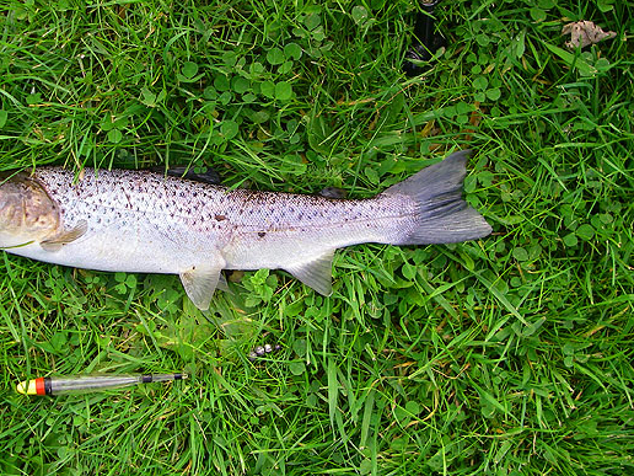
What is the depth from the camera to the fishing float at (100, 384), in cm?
54.1
